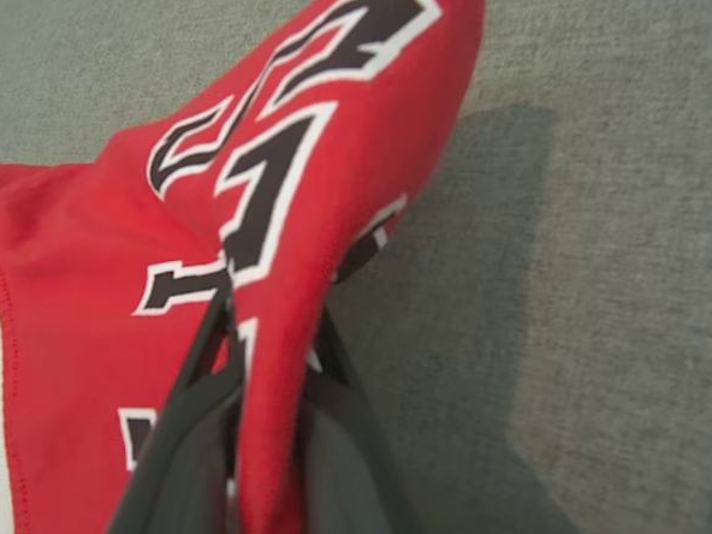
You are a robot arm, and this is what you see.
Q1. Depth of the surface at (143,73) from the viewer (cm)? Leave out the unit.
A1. 23

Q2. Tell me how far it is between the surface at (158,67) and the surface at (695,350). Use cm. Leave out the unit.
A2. 20

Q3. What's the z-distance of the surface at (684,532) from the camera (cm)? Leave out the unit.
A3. 11

